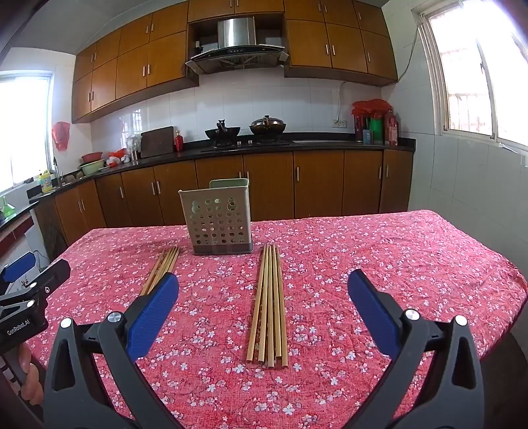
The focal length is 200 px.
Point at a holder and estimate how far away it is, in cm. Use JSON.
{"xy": [218, 221], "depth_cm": 38.7}
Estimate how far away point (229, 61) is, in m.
1.442
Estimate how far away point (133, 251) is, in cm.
42.0
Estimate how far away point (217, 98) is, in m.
1.811
